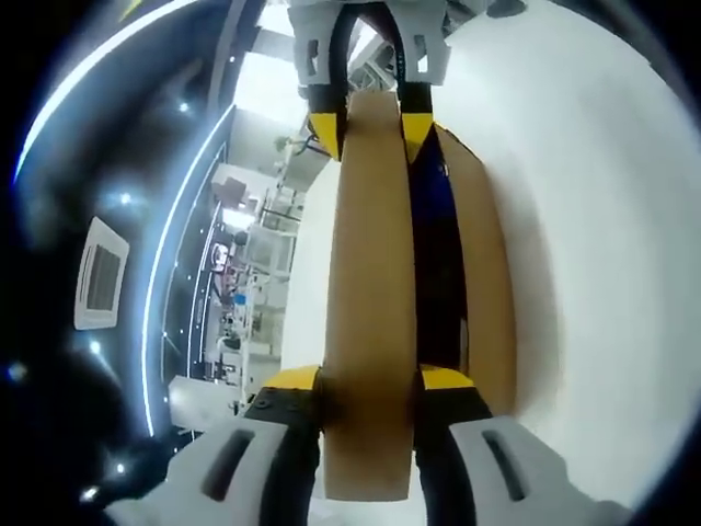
[request] Distance from camera: which is greater, the spot at pixel [342, 422] or the spot at pixel [485, 201]? Reply in plain English.
[reply] Of the spot at pixel [342, 422] and the spot at pixel [485, 201], the more distant from the viewpoint is the spot at pixel [485, 201].
[request] nearer the camera? the spot at pixel [237, 298] or the spot at pixel [460, 144]
Reply in plain English.
[reply] Of the spot at pixel [237, 298] and the spot at pixel [460, 144], the shallower in depth is the spot at pixel [460, 144].
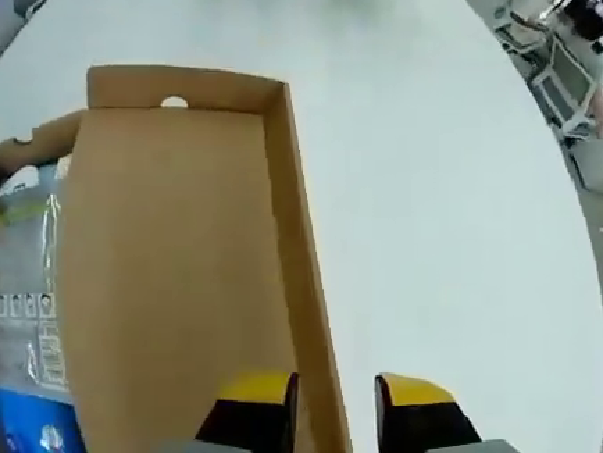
[request] Distance from camera: which is greater, the lid at [174, 323] or the spot at pixel [313, 10]? Reply in plain English.
[reply] Of the lid at [174, 323] and the spot at pixel [313, 10], the more distant from the viewpoint is the spot at pixel [313, 10].
[request] nearer the camera? the spot at pixel [279, 2] or the spot at pixel [375, 0]
Reply in plain English.
[reply] Of the spot at pixel [279, 2] and the spot at pixel [375, 0], the shallower in depth is the spot at pixel [279, 2].
